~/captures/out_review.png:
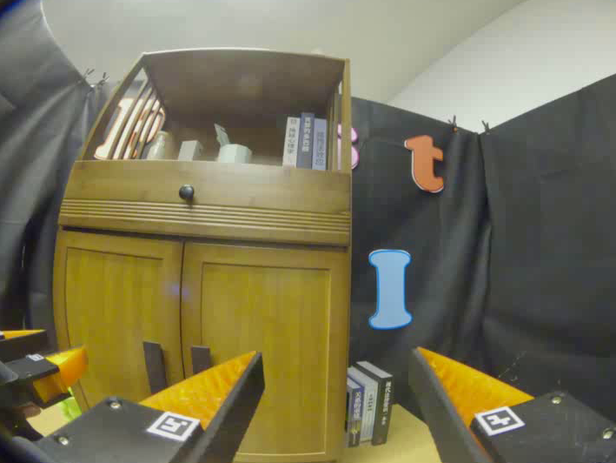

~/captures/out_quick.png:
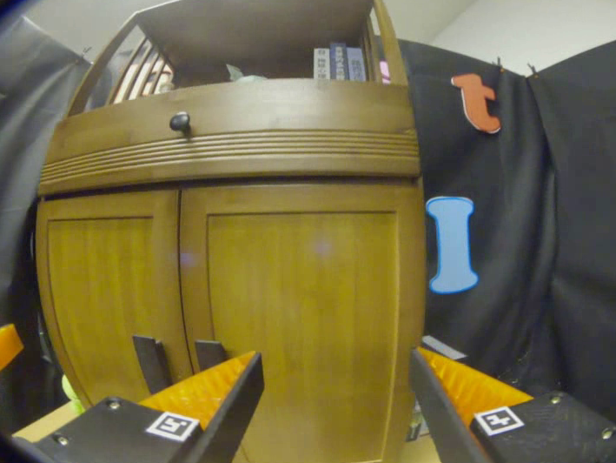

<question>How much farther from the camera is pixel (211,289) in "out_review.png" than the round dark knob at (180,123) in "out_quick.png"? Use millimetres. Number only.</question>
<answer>146</answer>
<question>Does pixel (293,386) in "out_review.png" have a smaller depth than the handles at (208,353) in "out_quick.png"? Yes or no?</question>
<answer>no</answer>
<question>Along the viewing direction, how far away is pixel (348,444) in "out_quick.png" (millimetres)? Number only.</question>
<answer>291</answer>
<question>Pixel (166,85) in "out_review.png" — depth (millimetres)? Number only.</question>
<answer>691</answer>
